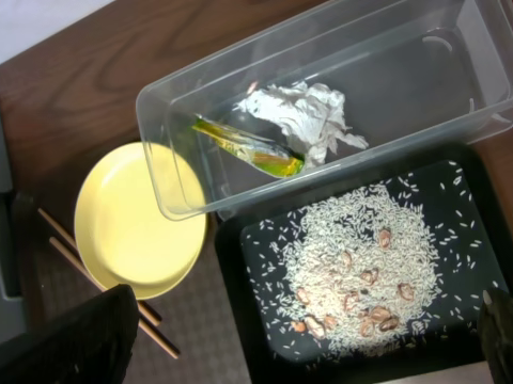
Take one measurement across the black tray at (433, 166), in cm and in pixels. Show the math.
Physical size: about 28.5 cm
Opposite edges: (234, 315), (510, 240)
Apparent size = sqrt((510 - 234)^2 + (315 - 240)^2) = 286 px
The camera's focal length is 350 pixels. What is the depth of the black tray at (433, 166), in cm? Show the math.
Depth = focal length * physical size / apparent size = 350 * 28.5 / 286 = 34.9 cm
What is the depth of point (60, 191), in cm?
46.6
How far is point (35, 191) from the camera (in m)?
0.477
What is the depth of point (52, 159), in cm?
47.5
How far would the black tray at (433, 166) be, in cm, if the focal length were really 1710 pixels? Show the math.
Depth = focal length * physical size / apparent size = 1710 * 28.5 / 286 = 170.4 cm
